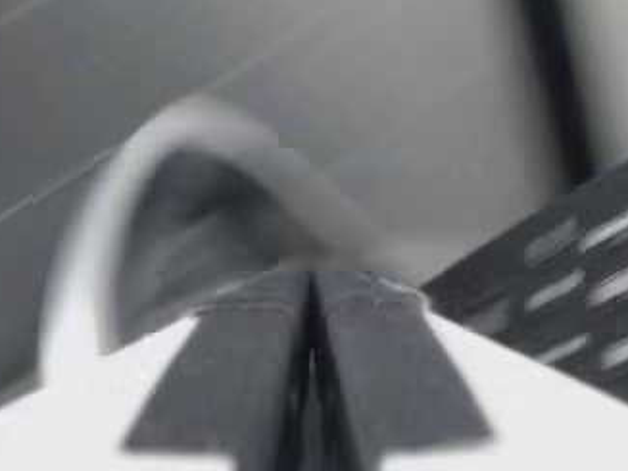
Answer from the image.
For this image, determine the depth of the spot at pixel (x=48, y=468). 0.068 m
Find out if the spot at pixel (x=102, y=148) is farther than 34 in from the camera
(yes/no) no
